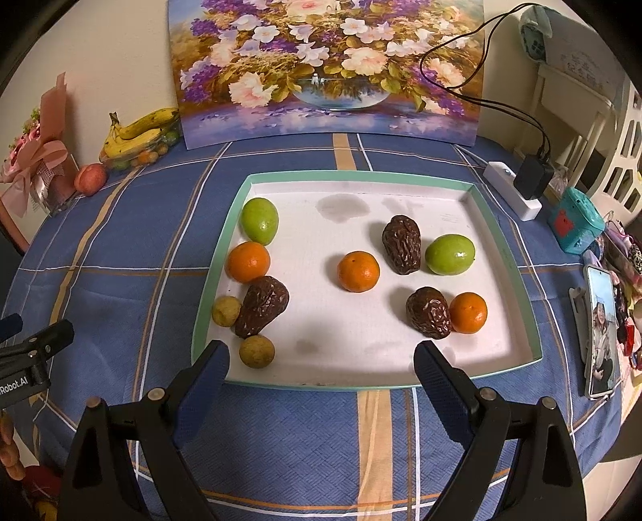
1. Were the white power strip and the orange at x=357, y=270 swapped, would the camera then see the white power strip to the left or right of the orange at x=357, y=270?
left
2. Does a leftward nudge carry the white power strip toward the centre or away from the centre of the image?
toward the centre
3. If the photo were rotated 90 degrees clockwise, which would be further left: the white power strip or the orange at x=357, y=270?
the orange
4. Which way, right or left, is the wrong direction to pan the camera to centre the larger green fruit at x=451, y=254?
left
